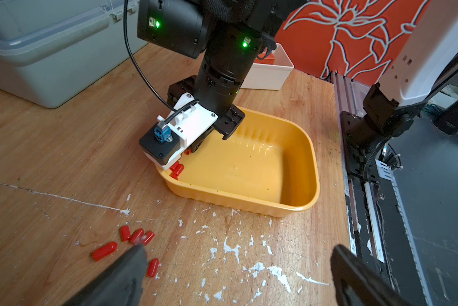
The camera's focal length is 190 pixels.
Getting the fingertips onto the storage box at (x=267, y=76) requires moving 81 mm right, 23 mm up and 437 mm forward.
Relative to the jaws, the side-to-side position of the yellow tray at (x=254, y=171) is 35 mm right.
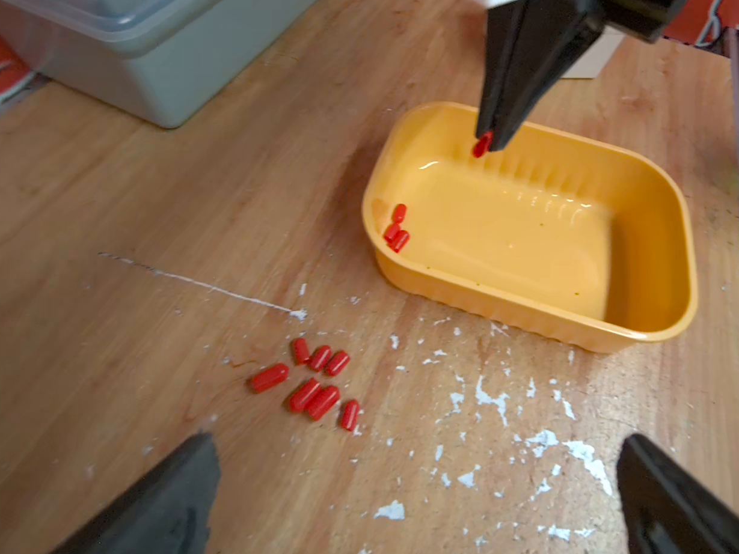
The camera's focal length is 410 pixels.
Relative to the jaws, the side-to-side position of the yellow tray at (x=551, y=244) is 129 mm right.
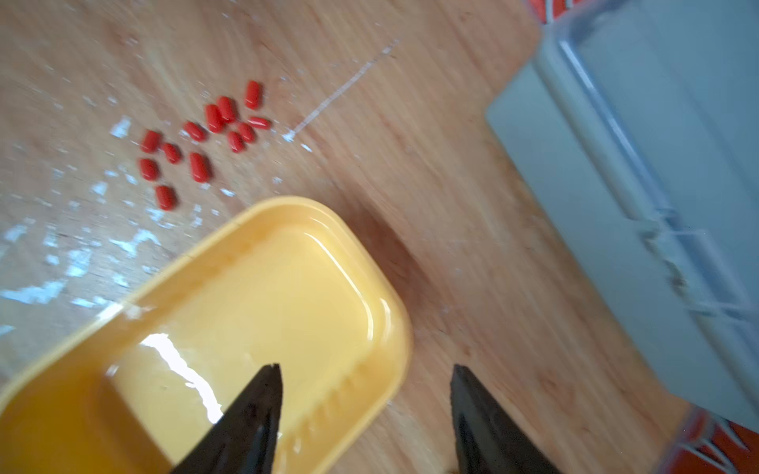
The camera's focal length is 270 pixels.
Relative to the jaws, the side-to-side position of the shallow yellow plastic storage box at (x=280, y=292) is 87 mm left.
